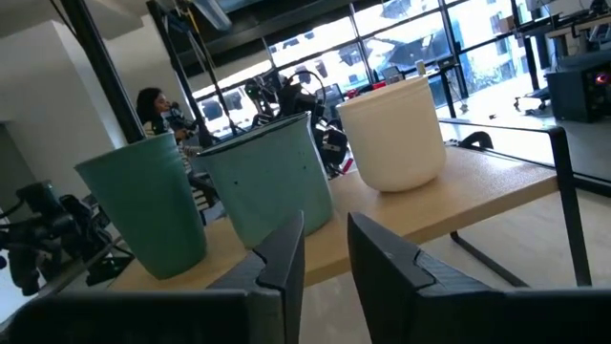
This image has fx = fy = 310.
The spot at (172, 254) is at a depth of twenty-eight centimetres.
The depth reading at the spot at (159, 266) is twenty-eight centimetres.
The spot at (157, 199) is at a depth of twenty-seven centimetres.
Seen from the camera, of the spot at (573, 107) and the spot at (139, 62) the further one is the spot at (139, 62).
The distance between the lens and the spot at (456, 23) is four hundred fifty-seven centimetres.
